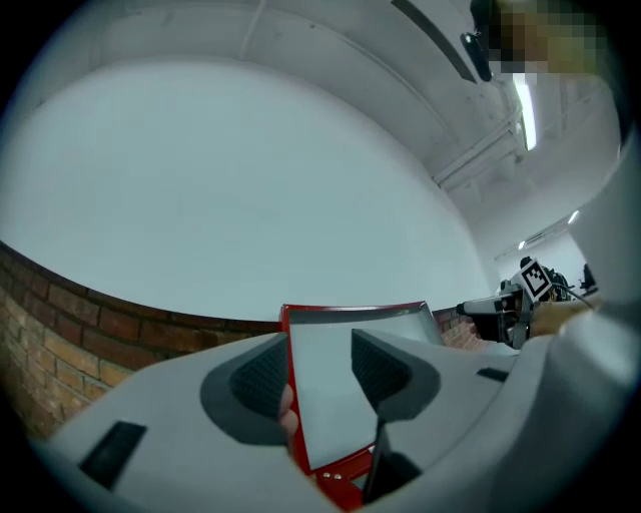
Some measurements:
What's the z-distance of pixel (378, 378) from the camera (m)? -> About 0.078 m.
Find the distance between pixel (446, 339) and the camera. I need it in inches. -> I'd say 25.9 in.
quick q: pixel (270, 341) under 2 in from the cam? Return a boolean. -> false
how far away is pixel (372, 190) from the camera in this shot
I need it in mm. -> About 503 mm from the camera.
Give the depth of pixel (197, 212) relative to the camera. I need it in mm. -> Close to 201 mm.
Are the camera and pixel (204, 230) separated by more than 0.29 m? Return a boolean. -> false
